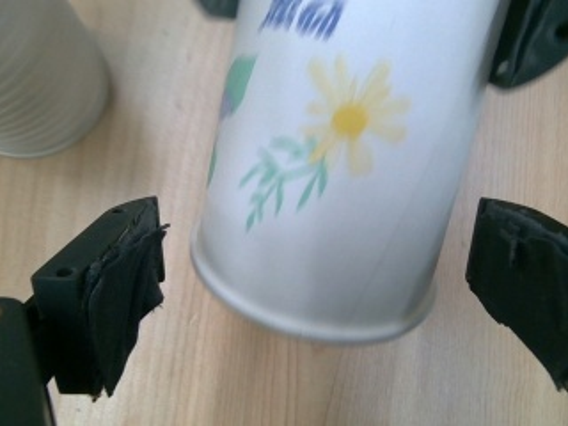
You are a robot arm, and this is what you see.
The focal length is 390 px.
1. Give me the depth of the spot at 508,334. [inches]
7.1
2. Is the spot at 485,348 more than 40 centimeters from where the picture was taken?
Nope.
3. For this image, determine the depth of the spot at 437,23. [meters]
0.065
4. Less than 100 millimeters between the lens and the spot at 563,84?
Nope.
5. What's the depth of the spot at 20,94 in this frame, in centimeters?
13.3
